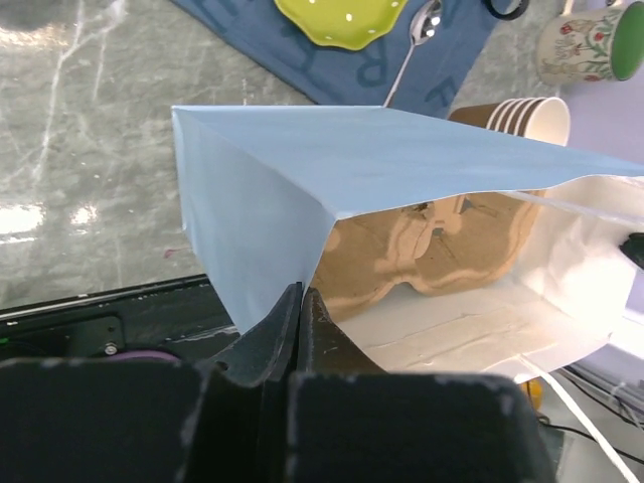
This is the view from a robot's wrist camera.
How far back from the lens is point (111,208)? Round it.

about 15 inches

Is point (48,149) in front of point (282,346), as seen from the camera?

no

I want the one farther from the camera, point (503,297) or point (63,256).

point (63,256)

